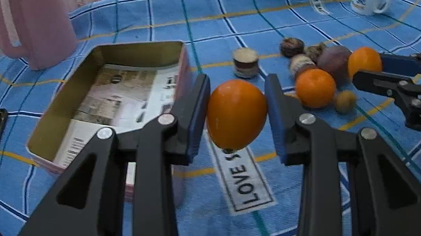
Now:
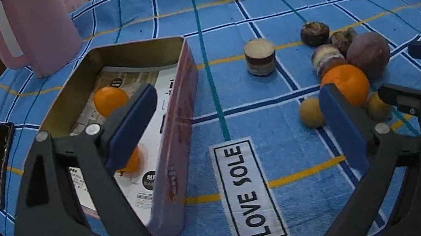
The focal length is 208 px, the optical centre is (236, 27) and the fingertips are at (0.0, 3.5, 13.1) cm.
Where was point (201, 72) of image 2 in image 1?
[194, 73]
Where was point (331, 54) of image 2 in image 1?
[304, 61]
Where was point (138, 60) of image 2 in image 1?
[138, 60]
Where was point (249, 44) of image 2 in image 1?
[237, 51]
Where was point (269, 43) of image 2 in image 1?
[253, 51]
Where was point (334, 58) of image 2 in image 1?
[307, 64]
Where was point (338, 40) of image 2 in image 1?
[311, 52]
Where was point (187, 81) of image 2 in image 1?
[185, 79]
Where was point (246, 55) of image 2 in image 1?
[234, 60]
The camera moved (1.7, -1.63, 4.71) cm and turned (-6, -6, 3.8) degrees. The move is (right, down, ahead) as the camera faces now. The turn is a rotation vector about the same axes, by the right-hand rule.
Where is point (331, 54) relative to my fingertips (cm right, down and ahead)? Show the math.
In image 1: (304, 61)
Lens distortion: small
Without the rotation = (304, 61) rotated by (6, 6, -3.8) degrees = (330, 34)
Disparity in y = 34 - 54 = -20 px
Pixels from centre = 34 - 27 = 7 px
Depth = (focal length * move down - pixels from centre * move ahead) / disparity = (208 * (-1.63) - 7 * 4.71) / (-20) = (-339.04 - 32.97) / (-20) = -372.01 / (-20) = 18.6 cm
Right of the camera ~ 9.1 cm
Down from the camera ~ 2.6 cm
Offset = (right, down, depth) - fingertips = (9.1, 2.6, 18.6) - (0.0, 3.5, 13.1) = (9.1, -0.9, 5.5) cm
If I closed now, would that point be between the fingertips? no
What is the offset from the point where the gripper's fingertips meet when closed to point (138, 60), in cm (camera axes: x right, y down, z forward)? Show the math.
In image 1: (138, 60)
Lens distortion: noticeable, but triangulation still works here
Without the rotation = (138, 60) rotated by (6, 6, -3.8) degrees = (166, 42)
Disparity in x = 166 - 138 = 28 px
Pixels from centre = 166 - 236 = -70 px
Depth = (focal length * move right - pixels from centre * move ahead) / disparity = (208 * 1.7 - (-70) * 4.71) / 28 = (353.6 - (-329.7)) / 28 = 683.3 / 28 = 24.4 cm
Right of the camera ~ -12.6 cm
Down from the camera ~ 4.2 cm
Offset = (right, down, depth) - fingertips = (-12.6, 4.2, 24.4) - (0.0, 3.5, 13.1) = (-12.6, 0.7, 11.3) cm
If I closed now, would that point be between the fingertips? no
